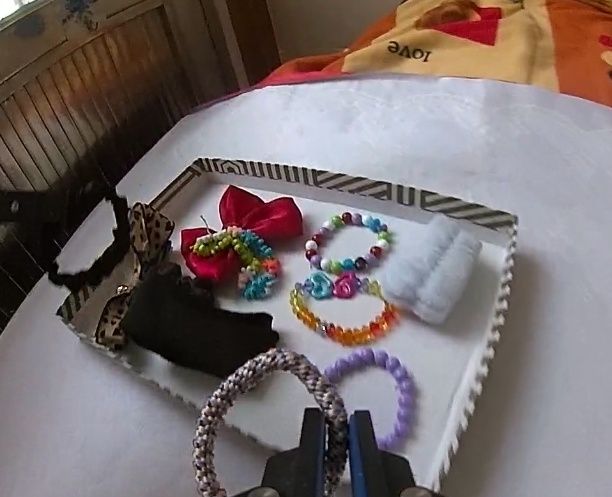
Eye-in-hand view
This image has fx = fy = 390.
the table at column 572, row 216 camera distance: 30.0 cm.
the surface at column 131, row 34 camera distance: 53.3 cm.
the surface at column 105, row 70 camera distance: 51.5 cm.
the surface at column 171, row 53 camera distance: 62.1 cm.
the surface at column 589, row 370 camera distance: 20.7 cm.
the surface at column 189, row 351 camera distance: 24.1 cm.
